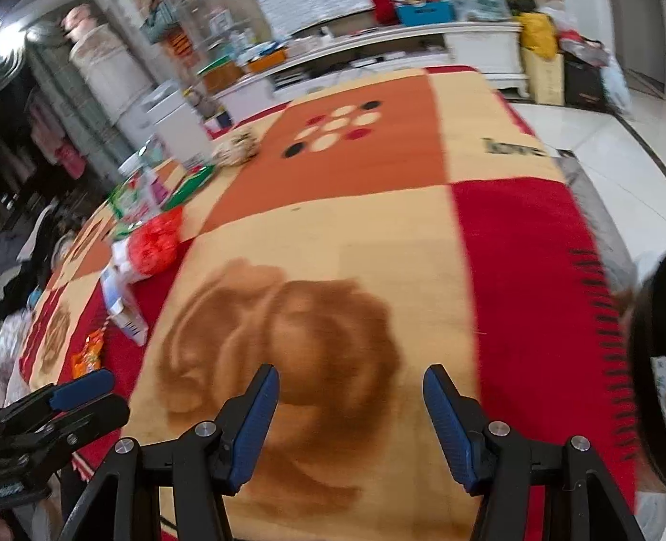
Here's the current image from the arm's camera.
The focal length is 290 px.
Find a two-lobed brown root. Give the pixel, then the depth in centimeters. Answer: not in this picture
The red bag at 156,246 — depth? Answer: 25.1 centimeters
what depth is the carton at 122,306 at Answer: 21.2 centimeters
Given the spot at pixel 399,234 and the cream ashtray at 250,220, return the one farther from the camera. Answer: no cream ashtray visible
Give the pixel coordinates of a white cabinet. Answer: 416,48
